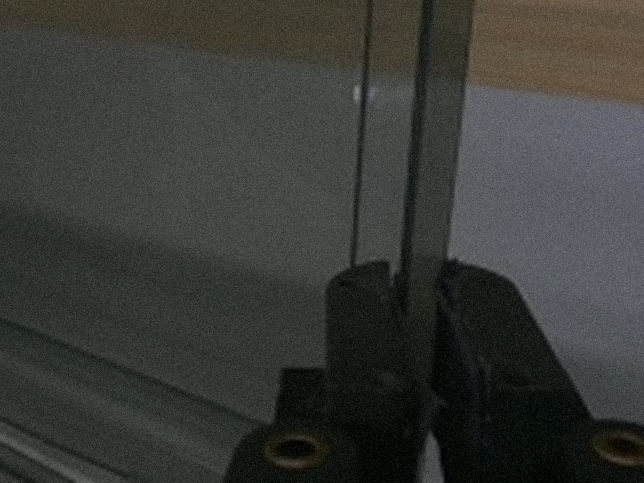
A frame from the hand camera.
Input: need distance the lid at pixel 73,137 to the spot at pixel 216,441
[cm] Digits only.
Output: 6.8
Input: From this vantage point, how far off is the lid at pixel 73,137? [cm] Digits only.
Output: 16.0
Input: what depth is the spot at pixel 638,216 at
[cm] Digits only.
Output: 16.3
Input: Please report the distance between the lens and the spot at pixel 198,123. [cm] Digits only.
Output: 14.3
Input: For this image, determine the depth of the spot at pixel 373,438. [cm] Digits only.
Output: 7.7
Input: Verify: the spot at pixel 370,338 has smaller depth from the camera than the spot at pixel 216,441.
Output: yes
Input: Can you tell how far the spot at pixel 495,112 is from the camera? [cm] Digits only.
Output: 19.2
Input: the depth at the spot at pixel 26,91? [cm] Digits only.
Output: 15.9
